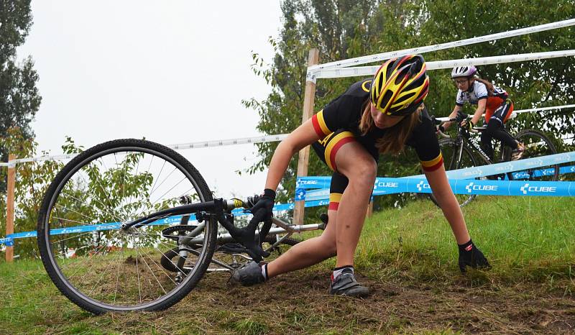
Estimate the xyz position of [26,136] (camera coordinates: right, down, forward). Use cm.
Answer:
(-1449, -170, 3462)

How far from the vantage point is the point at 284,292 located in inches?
162

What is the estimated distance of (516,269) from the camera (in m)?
4.12

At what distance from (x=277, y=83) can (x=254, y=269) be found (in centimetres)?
1640

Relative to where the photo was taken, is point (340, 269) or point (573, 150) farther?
point (573, 150)

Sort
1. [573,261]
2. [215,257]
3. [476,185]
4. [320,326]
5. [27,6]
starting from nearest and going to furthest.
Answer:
[320,326], [573,261], [215,257], [476,185], [27,6]

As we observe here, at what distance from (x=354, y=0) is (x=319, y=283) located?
3828 centimetres

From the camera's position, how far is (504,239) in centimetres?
484

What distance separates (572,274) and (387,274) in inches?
47.2

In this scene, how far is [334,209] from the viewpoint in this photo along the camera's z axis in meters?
3.97

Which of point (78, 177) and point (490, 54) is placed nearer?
point (78, 177)

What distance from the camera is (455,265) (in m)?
4.40

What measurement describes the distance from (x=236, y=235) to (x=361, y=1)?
128ft

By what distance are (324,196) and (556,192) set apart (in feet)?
9.02

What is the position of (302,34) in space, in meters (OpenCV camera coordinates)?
(0.91, -8.19, 38.47)

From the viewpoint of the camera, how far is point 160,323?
344 cm

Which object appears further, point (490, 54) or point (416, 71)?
point (490, 54)

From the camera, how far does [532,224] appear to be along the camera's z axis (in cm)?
528

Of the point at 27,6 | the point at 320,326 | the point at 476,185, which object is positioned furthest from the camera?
the point at 27,6

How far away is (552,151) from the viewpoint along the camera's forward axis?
9188mm

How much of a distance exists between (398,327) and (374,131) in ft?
3.72

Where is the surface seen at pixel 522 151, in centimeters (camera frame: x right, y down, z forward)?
(313, -22, 830)

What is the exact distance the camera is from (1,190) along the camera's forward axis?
3166 centimetres
